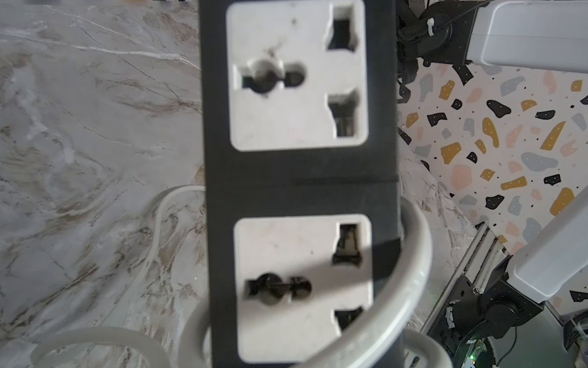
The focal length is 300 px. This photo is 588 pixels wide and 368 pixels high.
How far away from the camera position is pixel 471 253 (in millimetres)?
630

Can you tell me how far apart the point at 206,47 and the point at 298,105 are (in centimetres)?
2.5

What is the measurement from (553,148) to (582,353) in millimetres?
435

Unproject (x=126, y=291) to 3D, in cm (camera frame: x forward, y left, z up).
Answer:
(31.7, 17.6, -10.7)

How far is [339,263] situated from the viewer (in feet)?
0.220

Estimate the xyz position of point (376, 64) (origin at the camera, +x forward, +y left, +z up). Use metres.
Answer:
(0.069, -0.019, 0.025)

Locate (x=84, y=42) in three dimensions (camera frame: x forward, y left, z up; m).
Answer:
(0.469, 0.296, 0.185)

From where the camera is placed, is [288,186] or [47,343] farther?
[47,343]

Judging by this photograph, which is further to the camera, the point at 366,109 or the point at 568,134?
the point at 568,134

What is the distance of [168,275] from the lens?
13.45 inches

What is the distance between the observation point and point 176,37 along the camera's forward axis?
563 millimetres

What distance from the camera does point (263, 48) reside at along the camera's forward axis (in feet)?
0.236

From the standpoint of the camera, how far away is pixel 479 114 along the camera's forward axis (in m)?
0.657

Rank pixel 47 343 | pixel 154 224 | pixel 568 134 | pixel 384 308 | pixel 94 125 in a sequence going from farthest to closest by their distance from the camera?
pixel 568 134
pixel 94 125
pixel 154 224
pixel 47 343
pixel 384 308

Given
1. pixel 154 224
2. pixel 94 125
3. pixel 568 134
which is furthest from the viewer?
pixel 568 134

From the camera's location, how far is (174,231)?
1.225 ft

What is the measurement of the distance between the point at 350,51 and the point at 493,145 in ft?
2.400

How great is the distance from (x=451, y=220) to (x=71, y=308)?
691mm

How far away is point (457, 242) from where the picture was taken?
629 mm

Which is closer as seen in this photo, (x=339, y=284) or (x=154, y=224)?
(x=339, y=284)

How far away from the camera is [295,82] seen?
0.073 meters

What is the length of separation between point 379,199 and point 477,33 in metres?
0.351

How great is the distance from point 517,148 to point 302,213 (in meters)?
0.744
